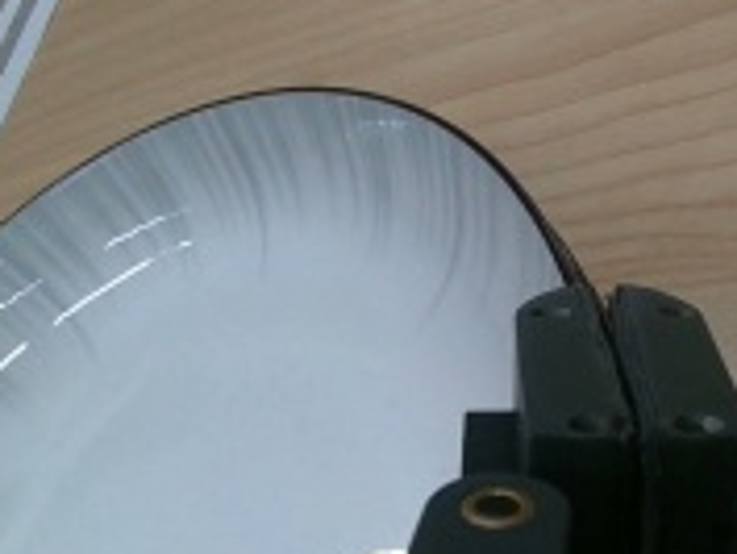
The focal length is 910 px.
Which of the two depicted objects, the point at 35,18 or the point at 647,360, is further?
the point at 35,18

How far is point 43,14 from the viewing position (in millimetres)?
385

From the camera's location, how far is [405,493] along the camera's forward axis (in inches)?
6.63

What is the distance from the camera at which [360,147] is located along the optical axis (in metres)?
0.184

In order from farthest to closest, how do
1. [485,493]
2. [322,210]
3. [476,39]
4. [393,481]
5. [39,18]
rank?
1. [39,18]
2. [476,39]
3. [322,210]
4. [393,481]
5. [485,493]

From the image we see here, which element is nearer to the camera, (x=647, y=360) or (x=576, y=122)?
(x=647, y=360)

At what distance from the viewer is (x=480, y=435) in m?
0.086

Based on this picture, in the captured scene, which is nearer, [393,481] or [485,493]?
[485,493]

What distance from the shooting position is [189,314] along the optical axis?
21.0 cm

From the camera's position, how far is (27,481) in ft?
0.709

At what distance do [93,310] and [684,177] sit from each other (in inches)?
5.25

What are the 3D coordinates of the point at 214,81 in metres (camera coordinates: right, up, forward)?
(-0.045, 0.060, 0.291)

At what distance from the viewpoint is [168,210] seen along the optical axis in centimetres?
20.9

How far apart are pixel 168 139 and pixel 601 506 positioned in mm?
151

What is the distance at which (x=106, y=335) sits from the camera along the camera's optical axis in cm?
21.6

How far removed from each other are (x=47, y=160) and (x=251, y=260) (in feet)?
0.475

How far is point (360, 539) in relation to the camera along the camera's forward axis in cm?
17.0

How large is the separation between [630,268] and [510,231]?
0.104 feet

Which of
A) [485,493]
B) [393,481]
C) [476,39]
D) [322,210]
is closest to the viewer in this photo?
[485,493]

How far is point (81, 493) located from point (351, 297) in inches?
3.01

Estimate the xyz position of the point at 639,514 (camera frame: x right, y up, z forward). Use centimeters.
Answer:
(2.4, -2.1, 7.6)

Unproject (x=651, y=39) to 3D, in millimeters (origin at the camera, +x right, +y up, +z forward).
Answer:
(65, 55, 202)

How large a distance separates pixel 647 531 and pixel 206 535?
0.131 meters
